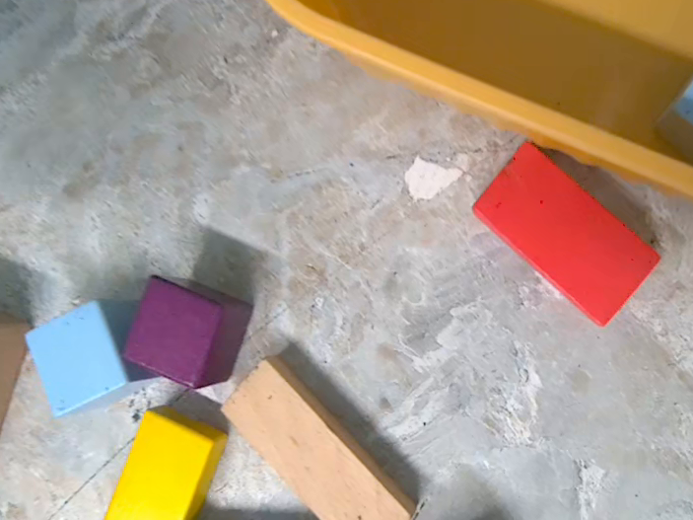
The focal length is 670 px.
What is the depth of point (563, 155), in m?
0.24
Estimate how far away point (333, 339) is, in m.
0.25
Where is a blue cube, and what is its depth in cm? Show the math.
Pixel: (86, 374)
Endpoints: (76, 308), (111, 402)
Apparent span = √((111 - 76)² + (402 - 308)²) = 100 px
True span ≈ 3.2 cm
Depth = focal length · true span / apparent span = 670 · 3.2 / 100 = 21.4 cm
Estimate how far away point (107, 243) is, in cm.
25.7
